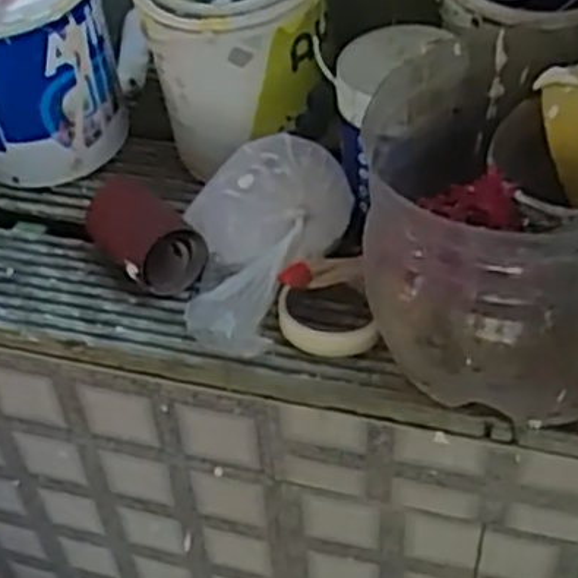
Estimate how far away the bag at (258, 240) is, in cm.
80.7
